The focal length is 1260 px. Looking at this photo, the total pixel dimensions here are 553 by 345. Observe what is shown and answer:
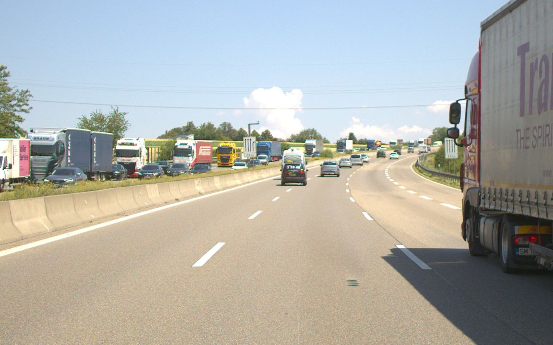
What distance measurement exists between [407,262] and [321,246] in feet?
13.6

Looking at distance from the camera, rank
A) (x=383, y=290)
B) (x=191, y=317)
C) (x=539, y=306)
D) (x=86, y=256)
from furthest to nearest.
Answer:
1. (x=86, y=256)
2. (x=383, y=290)
3. (x=539, y=306)
4. (x=191, y=317)

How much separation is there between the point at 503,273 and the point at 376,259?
303cm

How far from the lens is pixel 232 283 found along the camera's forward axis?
16.6 metres

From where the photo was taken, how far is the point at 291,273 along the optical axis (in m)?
18.5

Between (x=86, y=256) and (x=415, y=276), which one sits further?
(x=86, y=256)

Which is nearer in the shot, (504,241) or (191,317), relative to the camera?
(191,317)

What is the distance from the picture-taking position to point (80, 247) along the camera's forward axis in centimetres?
2353

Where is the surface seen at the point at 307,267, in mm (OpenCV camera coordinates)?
(482, 1455, 19417)

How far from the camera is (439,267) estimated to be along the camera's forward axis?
19567 millimetres

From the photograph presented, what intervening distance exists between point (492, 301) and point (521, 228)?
3.93m

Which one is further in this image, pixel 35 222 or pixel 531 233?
pixel 35 222

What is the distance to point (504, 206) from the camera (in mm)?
19790

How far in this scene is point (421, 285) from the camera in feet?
54.6

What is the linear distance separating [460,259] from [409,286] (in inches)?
210

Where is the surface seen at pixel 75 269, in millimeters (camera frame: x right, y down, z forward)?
(-2981, 1435, 18791)

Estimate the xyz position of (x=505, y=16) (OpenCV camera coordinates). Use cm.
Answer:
(356, -242, 1962)

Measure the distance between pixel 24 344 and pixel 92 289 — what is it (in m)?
4.95

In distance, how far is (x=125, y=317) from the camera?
12.9 metres

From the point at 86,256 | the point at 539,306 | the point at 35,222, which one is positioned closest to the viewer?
the point at 539,306

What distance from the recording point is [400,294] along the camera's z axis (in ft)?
51.0

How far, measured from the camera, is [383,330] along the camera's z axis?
12.1 meters

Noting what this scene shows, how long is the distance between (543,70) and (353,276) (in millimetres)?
3899
